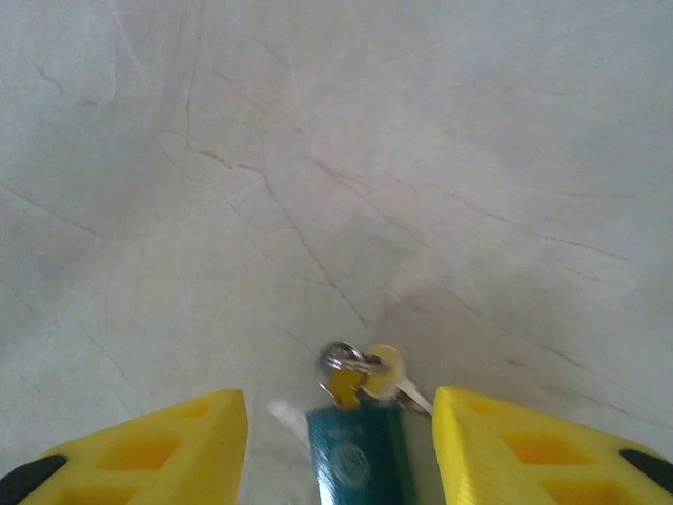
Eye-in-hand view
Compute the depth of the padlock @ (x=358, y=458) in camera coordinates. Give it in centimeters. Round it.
10 centimeters
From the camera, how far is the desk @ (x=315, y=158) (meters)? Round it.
0.13 meters
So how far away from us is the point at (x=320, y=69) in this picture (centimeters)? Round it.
13 centimeters
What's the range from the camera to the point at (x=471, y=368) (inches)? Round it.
4 inches
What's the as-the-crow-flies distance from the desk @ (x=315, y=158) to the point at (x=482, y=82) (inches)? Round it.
2 inches
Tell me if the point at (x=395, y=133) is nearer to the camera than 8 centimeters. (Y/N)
N
